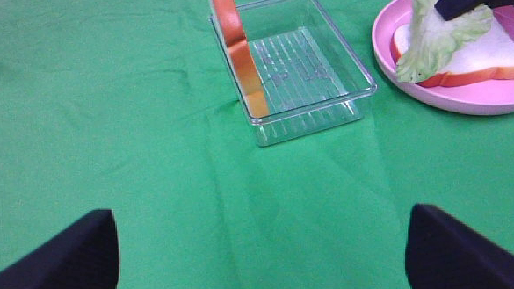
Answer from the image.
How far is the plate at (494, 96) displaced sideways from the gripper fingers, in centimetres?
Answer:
right: 25.4 centimetres
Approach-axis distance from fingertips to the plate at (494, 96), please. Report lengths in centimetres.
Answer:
34.2 centimetres
